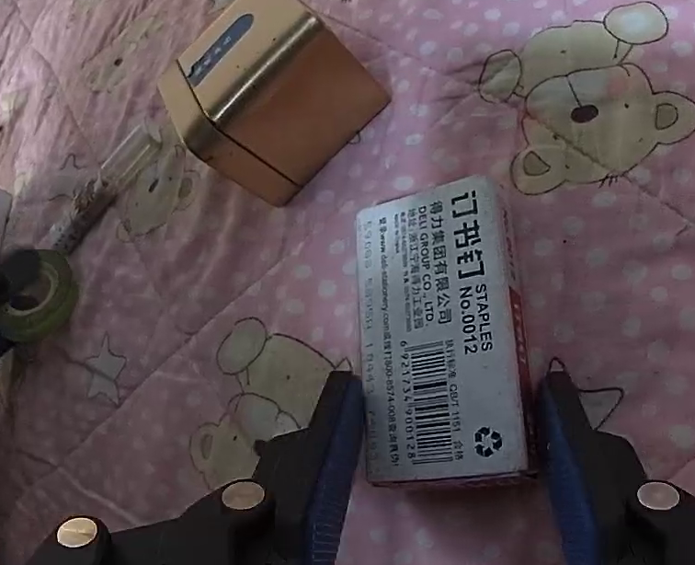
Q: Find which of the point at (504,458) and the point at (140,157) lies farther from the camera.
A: point at (140,157)
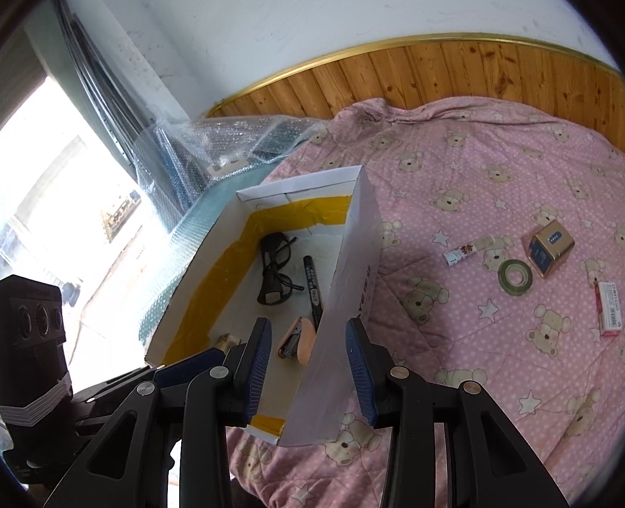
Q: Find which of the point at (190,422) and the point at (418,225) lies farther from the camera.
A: point at (418,225)
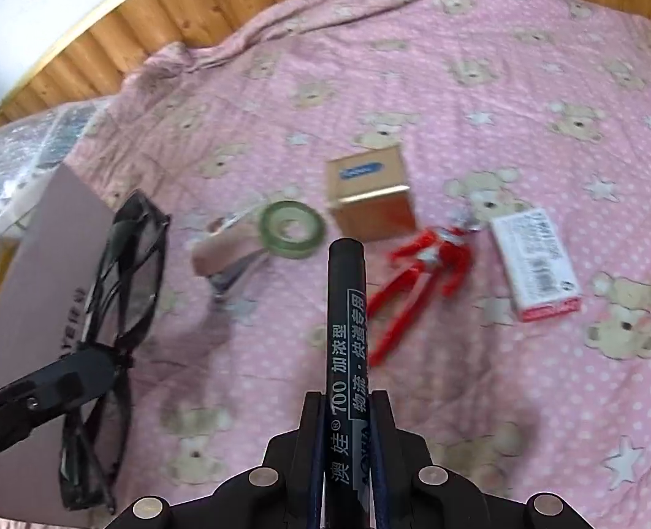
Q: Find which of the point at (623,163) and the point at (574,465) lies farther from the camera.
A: point at (623,163)
